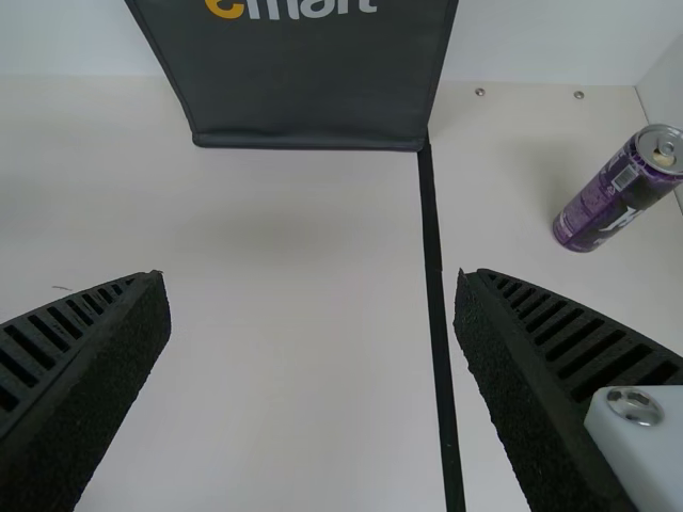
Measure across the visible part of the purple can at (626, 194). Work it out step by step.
Physical size ~ 5.7 cm
Edge pixels: (604, 164), (640, 213)
Size in pixels = sqrt((640 - 604)**2 + (213 - 164)**2) = 61 px
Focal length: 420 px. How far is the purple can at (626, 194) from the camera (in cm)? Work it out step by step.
Depth = focal length * physical size / size in pixels = 420 * 5.7 / 61 = 39.2 cm
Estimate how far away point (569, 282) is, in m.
0.468
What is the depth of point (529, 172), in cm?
53.2
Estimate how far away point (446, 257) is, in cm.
47.8
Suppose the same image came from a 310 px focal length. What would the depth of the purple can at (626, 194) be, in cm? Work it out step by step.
Depth = focal length * physical size / size in pixels = 310 * 5.7 / 61 = 29.0 cm
